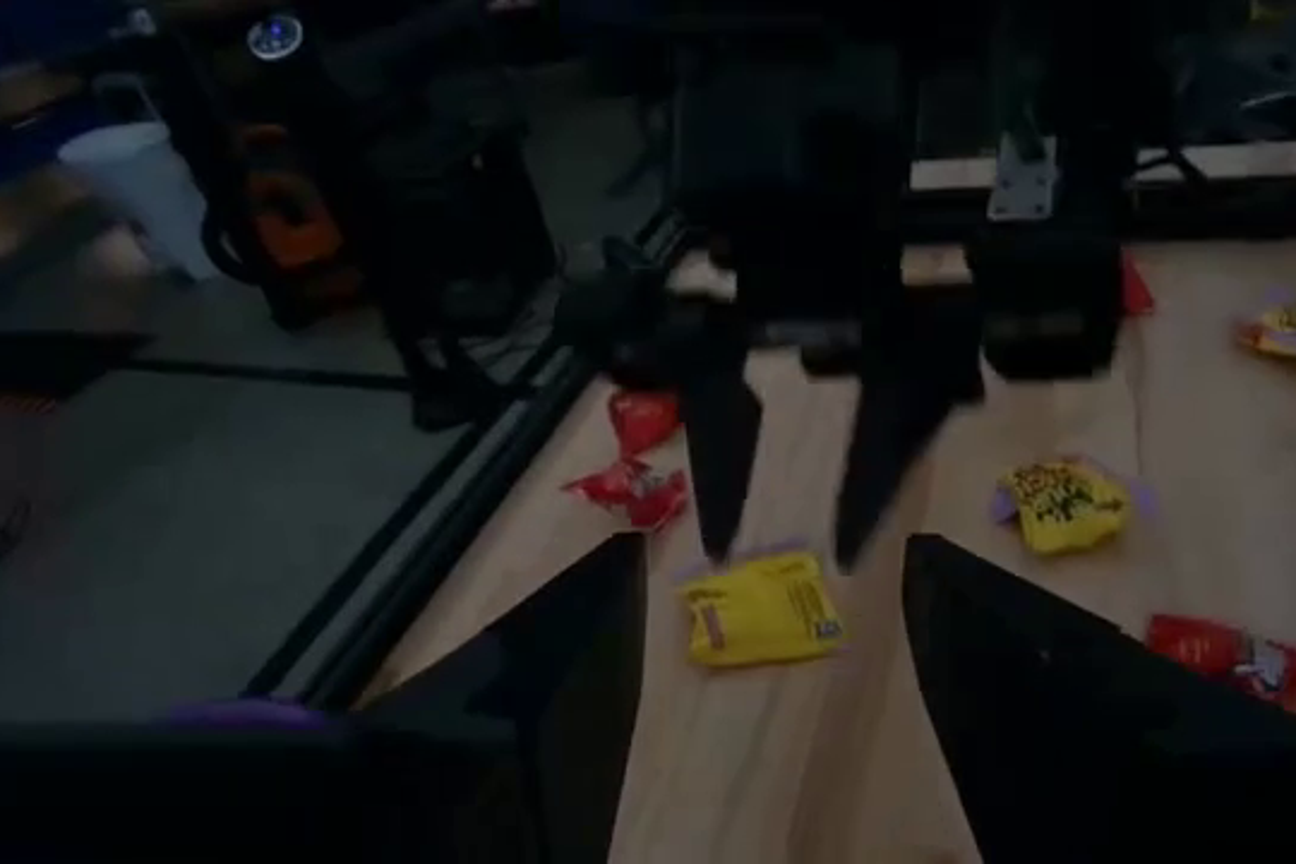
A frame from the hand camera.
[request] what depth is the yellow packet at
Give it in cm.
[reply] The camera's distance to the yellow packet comes out to 40.5 cm.
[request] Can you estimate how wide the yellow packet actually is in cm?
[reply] The yellow packet is approximately 7.4 cm in width.
